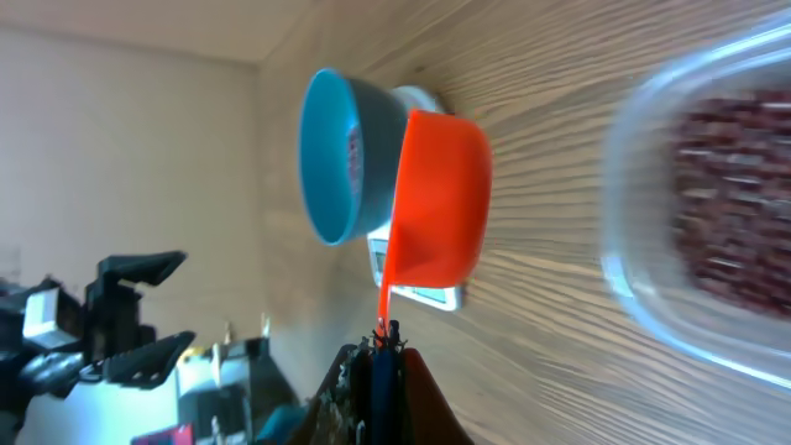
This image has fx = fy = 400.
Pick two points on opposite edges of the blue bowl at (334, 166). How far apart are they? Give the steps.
Real size ~ 15.9 cm
Edges: (332, 243), (360, 80)
Apparent size = sqrt((360 - 332)**2 + (243 - 80)**2) = 165 px
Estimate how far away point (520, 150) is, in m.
0.309
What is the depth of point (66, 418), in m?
2.368
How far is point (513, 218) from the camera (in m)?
0.319
